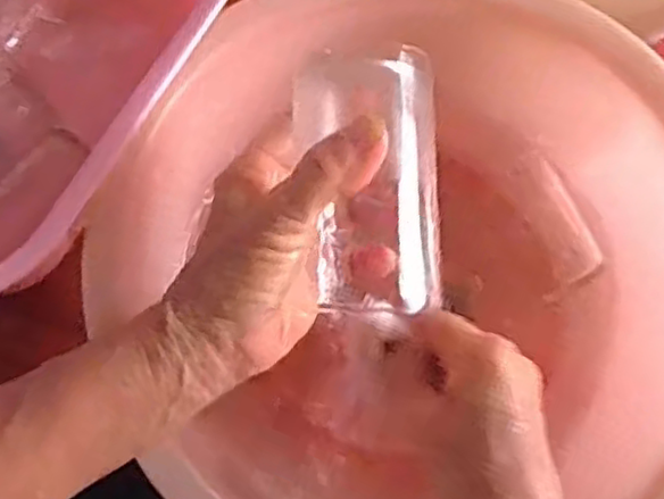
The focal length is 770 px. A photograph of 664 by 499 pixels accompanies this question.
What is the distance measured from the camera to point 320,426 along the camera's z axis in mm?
448

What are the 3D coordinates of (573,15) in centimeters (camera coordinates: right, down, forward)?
(12.9, -12.5, 42.8)

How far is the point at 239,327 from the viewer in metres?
0.307

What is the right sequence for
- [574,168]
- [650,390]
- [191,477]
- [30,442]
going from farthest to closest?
[574,168] > [650,390] > [191,477] > [30,442]

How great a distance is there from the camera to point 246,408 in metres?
0.428

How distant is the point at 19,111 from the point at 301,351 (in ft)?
0.737

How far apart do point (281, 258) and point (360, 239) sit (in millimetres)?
72

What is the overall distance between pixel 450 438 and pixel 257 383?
14.3cm

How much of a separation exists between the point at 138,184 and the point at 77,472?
14.4 cm

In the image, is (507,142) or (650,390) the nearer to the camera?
(650,390)

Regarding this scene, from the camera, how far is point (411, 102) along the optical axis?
0.322 meters

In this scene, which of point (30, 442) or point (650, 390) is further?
point (650, 390)

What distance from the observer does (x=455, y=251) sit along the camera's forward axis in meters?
0.484

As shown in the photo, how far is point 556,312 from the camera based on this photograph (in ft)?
1.543

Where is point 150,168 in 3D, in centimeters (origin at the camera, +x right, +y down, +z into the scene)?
(-9.3, -4.1, 39.3)

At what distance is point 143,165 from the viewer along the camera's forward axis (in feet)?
1.280

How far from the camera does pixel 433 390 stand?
13.52 inches

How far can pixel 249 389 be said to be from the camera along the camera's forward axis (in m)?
0.431

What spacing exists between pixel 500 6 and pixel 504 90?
7.4 centimetres

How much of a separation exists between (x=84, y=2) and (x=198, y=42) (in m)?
0.107

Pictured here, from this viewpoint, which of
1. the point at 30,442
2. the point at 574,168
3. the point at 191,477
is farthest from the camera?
the point at 574,168

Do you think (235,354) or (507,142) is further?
(507,142)

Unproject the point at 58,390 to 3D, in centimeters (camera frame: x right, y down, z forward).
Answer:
(-11.0, 5.7, 30.3)
